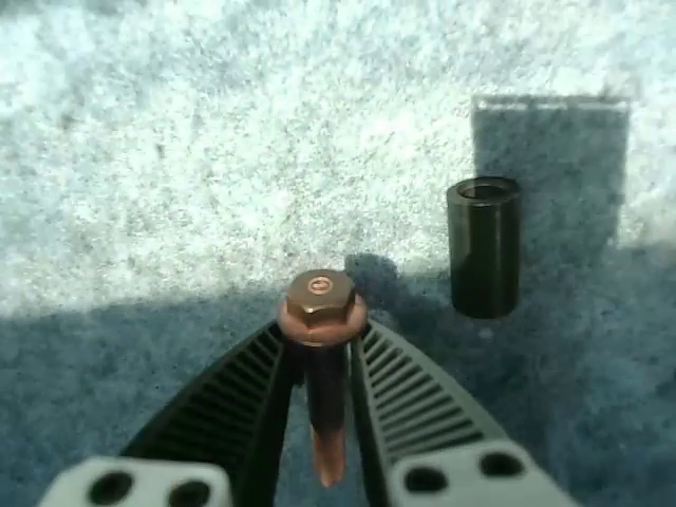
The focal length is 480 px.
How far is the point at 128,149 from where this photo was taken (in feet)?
0.396

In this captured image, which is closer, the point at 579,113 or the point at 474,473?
the point at 474,473

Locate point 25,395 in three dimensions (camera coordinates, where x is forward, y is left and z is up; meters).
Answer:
(0.168, 0.110, -0.050)

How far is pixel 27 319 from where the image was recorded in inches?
5.95

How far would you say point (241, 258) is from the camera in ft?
0.442

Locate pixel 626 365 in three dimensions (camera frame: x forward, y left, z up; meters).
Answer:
(0.144, -0.087, -0.034)

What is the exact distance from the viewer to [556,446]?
162 millimetres

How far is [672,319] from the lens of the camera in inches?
5.31

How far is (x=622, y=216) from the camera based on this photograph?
0.121m

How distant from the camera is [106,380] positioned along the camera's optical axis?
0.162 m

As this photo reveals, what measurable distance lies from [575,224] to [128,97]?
0.115 m

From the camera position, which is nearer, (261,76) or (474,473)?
(474,473)

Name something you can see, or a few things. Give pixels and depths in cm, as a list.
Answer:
- black cylindrical sleeve (483, 246): 11.3 cm
- copper-coloured hex-head bolt (319, 302): 11.2 cm

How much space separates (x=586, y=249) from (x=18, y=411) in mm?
196

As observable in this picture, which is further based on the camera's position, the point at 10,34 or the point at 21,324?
the point at 21,324

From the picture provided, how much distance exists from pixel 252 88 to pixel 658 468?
0.593ft

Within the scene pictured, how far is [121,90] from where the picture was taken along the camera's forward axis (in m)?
0.113
